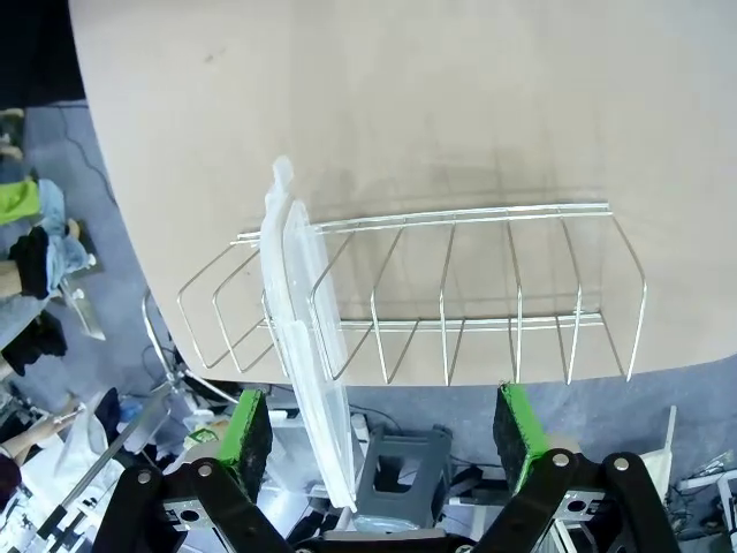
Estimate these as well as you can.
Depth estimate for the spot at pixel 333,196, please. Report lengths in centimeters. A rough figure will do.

32 centimeters

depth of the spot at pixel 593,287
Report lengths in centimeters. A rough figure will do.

29 centimeters

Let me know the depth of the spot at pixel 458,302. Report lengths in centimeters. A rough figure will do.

33 centimeters

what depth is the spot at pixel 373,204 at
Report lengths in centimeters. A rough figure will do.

31 centimeters

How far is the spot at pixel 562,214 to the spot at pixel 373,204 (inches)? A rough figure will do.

5 inches

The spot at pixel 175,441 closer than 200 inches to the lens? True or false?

true

